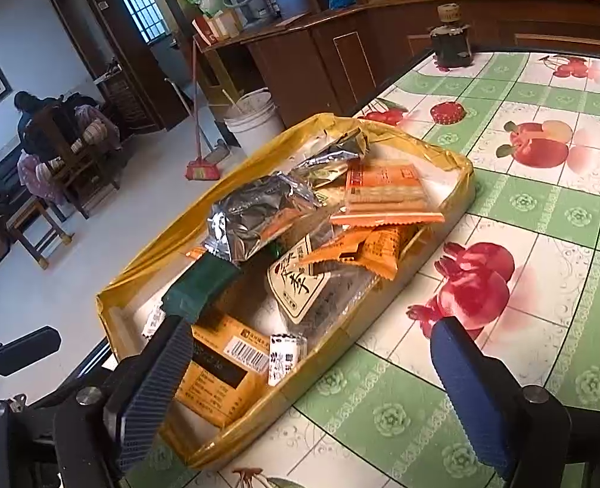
Q1. Checking: how far is point 392,302 from my camera right now?
A: 12.4 centimeters
B: 24.5 centimeters
A1. B

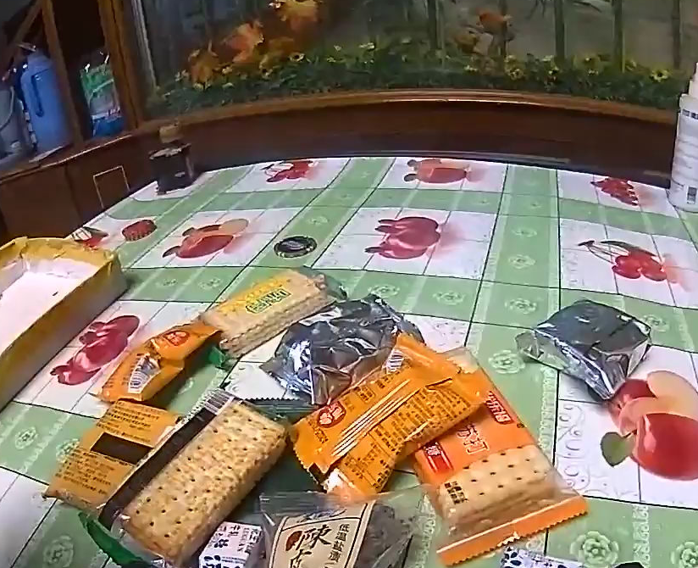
Q2. Checking: how far is point 641,328 from my camera right now?
A: 48.1 centimeters
B: 81.6 centimeters
C: 28.4 centimeters
A2. C

